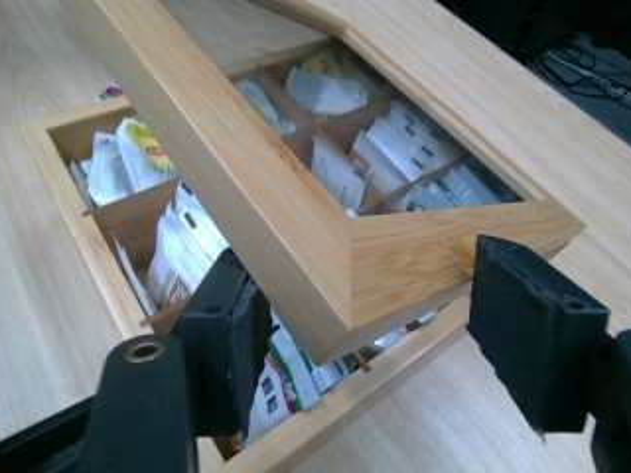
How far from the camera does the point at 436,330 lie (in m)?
0.198

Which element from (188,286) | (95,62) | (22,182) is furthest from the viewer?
(95,62)

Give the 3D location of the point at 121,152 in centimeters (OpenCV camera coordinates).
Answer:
(-10.8, -4.7, 24.4)

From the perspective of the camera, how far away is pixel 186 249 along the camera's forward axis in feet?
0.716

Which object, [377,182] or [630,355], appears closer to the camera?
[630,355]

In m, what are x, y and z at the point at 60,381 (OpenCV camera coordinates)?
(-0.140, 0.079, 0.240)

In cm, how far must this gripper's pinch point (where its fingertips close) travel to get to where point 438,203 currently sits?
13.9

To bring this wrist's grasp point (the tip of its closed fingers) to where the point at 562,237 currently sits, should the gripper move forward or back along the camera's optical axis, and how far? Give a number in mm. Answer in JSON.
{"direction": "forward", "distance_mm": 91}

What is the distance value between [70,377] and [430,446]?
205 mm

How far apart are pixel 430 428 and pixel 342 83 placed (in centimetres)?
24.0

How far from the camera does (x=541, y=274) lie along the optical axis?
0.079m

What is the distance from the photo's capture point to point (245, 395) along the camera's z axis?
7.7cm

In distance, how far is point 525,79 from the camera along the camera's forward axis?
0.467 metres

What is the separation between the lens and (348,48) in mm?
325

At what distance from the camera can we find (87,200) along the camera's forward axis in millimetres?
237

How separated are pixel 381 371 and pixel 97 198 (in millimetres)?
175

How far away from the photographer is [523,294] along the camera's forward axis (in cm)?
7.7

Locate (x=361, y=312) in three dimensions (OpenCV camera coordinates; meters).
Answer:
(0.009, 0.014, 0.078)

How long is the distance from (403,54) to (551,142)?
0.595 ft

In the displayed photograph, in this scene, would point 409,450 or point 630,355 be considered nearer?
point 630,355

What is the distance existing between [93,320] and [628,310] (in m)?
0.369

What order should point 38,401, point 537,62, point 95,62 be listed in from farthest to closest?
point 537,62 > point 95,62 > point 38,401

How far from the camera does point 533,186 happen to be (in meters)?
0.248

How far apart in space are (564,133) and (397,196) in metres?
0.281

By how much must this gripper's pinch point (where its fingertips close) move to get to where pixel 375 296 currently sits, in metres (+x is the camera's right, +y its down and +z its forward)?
(-0.002, 0.005, -0.029)

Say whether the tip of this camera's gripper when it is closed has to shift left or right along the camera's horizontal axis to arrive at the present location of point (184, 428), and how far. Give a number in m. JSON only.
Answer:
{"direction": "left", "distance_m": 0.029}

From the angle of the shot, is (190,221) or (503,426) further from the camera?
(503,426)
